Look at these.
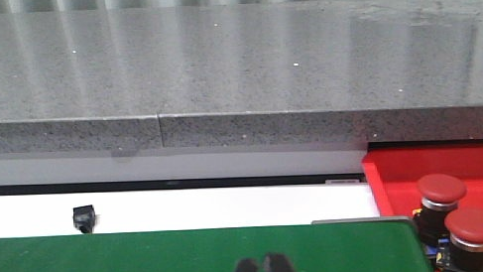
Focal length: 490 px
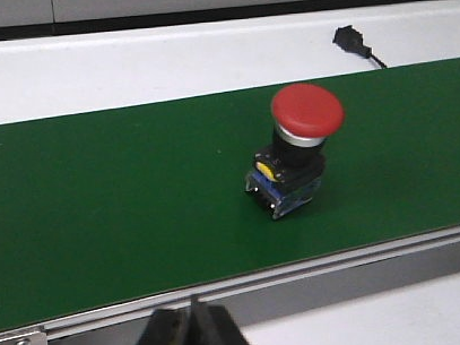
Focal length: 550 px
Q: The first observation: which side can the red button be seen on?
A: right
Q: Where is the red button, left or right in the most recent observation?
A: right
